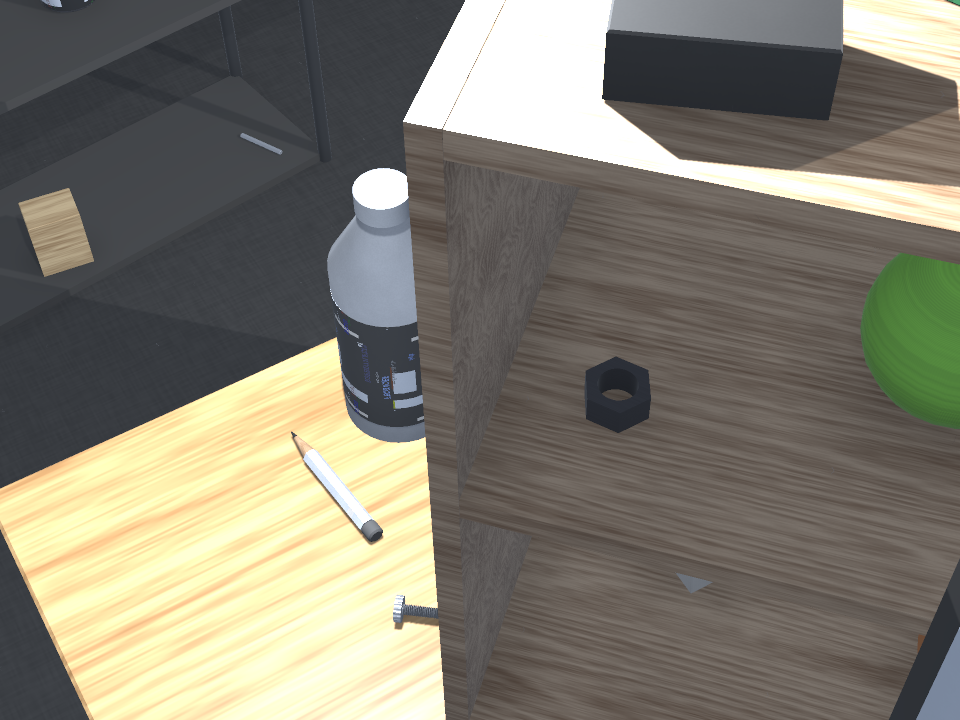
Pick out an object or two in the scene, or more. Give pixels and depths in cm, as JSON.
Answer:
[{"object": "bolt", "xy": [411, 610], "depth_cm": 76.6}, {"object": "bottle", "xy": [378, 310], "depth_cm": 76.0}]

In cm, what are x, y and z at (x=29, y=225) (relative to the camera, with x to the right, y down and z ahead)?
(-57.7, -17.2, 188.0)

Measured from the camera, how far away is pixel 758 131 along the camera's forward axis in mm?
426

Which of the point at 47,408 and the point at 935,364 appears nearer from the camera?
the point at 935,364

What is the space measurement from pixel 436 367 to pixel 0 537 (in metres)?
1.314

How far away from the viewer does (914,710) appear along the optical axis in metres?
0.463

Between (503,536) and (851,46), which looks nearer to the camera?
(851,46)

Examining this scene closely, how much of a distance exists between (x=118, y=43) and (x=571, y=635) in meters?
1.224

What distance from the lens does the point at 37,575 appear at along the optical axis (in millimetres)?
794

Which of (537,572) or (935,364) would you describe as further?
(537,572)

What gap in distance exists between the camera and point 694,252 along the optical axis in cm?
66.0

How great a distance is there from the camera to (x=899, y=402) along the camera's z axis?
57.6cm

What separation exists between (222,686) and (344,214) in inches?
52.45

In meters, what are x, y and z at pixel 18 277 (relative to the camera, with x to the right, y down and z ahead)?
(-0.611, -0.109, 1.943)

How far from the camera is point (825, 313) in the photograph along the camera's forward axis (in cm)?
63.6

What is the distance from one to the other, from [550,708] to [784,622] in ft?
0.429

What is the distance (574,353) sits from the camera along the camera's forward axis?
623 mm

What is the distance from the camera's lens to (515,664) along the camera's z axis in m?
0.742
